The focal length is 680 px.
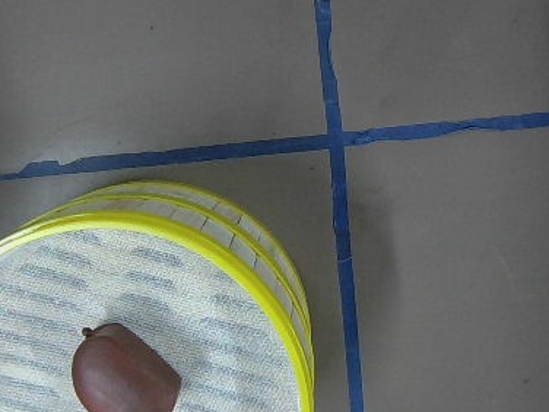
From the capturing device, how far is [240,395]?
1.311 feet

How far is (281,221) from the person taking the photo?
47.1 cm

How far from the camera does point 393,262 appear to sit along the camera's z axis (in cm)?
47.2

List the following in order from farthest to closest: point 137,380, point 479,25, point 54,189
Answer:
point 54,189
point 479,25
point 137,380

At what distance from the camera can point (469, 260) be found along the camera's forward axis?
0.469 m

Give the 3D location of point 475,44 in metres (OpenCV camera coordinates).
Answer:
(0.131, -0.106, 0.444)

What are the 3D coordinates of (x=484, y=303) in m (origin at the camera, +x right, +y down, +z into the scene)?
(0.148, 0.069, 0.474)

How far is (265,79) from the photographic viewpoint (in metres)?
0.454

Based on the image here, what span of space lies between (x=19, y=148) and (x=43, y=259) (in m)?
0.112

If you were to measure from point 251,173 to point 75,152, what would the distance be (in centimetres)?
12.1

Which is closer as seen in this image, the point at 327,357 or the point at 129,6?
the point at 129,6

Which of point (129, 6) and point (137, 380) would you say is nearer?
point (137, 380)

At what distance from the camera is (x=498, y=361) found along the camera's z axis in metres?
0.481

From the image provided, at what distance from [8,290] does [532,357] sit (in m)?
0.354

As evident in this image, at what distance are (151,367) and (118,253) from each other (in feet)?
0.220

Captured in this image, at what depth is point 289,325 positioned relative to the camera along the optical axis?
0.357 meters

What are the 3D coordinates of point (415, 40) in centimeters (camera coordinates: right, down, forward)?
(9.2, -10.8, 44.5)

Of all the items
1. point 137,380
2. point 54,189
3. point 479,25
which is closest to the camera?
point 137,380

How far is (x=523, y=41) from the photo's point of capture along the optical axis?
1.450ft

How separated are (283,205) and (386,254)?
0.079m

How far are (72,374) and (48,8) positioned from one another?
23.8cm

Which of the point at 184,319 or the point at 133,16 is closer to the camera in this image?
the point at 184,319

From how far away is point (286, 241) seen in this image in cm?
47.3
